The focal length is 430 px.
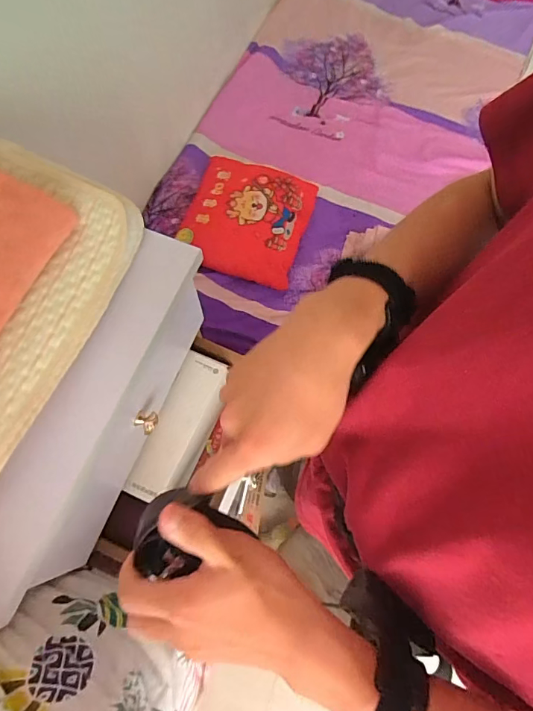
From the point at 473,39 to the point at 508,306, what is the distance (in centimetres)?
171.0

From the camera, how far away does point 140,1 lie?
1.009 meters

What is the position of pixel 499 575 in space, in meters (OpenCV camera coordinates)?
(0.119, 0.111, 0.231)

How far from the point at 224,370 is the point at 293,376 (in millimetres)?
488

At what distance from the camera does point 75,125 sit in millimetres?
1425

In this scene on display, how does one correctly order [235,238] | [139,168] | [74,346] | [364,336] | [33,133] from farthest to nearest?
[139,168]
[33,133]
[235,238]
[74,346]
[364,336]

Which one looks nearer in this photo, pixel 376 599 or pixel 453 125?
pixel 376 599

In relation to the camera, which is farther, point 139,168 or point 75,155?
point 139,168

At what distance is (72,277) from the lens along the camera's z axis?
49.8 centimetres

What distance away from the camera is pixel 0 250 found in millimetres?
468

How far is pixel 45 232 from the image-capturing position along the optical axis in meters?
0.474

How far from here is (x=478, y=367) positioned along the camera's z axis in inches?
9.25

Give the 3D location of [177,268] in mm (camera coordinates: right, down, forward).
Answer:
(-117, -115, 561)

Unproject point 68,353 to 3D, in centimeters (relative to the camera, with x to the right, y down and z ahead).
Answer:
(-21.5, -0.5, 48.4)

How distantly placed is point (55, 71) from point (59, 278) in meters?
1.051

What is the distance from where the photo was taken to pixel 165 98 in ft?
4.880

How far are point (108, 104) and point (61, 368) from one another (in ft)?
4.174

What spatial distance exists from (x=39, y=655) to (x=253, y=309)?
2.354 ft

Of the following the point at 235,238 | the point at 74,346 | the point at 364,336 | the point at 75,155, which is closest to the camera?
the point at 364,336

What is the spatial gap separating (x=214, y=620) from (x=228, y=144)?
1.166 meters

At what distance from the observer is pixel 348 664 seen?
0.976 feet

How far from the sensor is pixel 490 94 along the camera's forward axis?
4.553 feet

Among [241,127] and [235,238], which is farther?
[241,127]
